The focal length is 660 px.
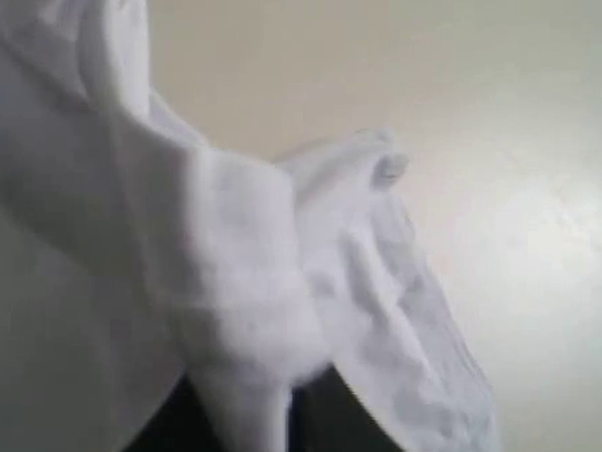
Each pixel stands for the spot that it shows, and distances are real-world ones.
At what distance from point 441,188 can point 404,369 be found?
0.15m

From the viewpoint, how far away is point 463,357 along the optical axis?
44.3cm

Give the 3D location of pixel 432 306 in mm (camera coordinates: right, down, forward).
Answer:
(86, 53, 444)

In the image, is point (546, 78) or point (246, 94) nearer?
point (246, 94)

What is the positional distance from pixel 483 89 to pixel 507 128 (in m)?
0.04

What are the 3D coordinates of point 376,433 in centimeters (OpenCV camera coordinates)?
(0.9, 2.6, 8.4)

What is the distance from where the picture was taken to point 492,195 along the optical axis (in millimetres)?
521

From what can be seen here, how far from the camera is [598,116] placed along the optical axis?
2.071 ft

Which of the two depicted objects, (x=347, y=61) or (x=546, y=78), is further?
(x=546, y=78)

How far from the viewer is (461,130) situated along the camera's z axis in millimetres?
529

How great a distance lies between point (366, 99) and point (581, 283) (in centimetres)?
22.3

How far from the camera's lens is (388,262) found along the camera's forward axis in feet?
1.44

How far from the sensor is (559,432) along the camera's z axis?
47.0 centimetres

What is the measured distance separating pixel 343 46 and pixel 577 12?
0.31m

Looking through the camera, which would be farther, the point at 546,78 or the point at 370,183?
the point at 546,78

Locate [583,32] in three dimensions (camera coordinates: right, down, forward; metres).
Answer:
(0.278, -0.191, 0.670)

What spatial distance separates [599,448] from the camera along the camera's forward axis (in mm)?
484

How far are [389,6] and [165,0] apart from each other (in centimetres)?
19.8

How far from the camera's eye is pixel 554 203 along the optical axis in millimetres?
555

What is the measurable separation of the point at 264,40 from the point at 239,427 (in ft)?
1.33

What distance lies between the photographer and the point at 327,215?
0.42 m
